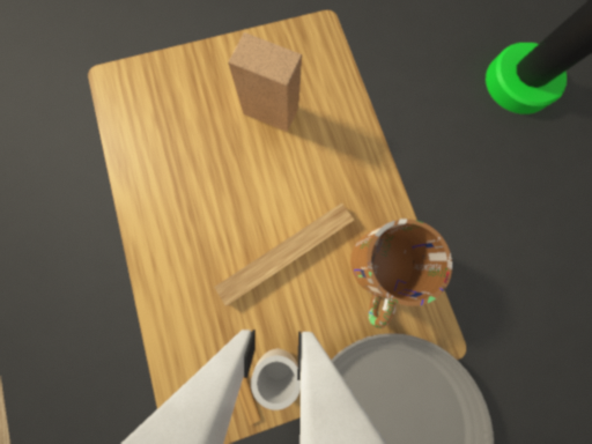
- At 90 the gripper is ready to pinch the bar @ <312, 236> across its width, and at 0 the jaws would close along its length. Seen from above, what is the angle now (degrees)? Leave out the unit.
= 35
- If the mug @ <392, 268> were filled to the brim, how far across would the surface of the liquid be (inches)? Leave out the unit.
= 3
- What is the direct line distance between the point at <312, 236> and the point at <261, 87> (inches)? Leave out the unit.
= 6
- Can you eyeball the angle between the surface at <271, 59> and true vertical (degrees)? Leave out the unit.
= 90
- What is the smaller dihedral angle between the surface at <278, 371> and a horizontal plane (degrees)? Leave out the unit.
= 0
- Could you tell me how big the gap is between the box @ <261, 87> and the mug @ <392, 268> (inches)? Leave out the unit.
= 6
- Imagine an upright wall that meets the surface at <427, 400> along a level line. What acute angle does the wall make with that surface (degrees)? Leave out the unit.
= 90
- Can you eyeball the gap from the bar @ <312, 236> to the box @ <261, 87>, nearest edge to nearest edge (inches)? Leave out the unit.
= 4
